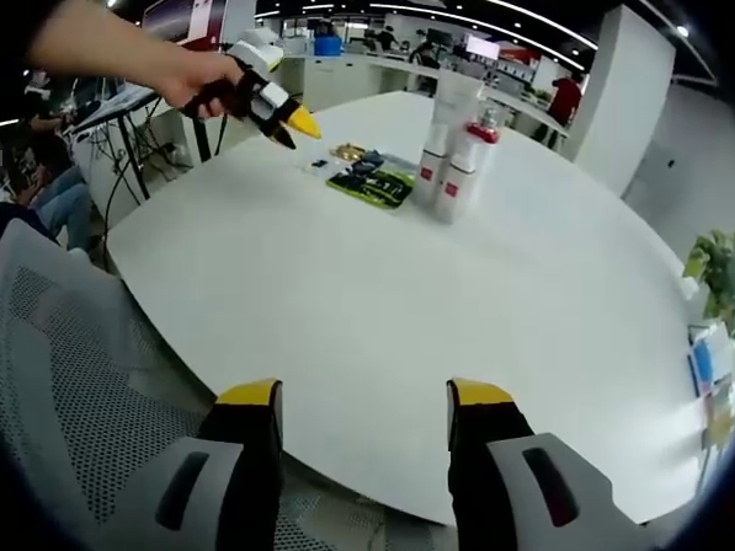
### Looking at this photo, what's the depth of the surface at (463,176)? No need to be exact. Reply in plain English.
11 in.

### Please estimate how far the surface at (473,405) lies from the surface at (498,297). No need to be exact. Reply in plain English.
Roughly 9 in in a straight line.

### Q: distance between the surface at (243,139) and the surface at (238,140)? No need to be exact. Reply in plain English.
The distance is about 2 in.

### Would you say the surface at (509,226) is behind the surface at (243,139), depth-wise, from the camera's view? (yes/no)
No

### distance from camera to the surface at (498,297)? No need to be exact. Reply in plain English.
11 in.

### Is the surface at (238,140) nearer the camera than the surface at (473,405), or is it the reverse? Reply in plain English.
The surface at (473,405), I think.

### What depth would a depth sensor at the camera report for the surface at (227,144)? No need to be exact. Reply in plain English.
77 in.

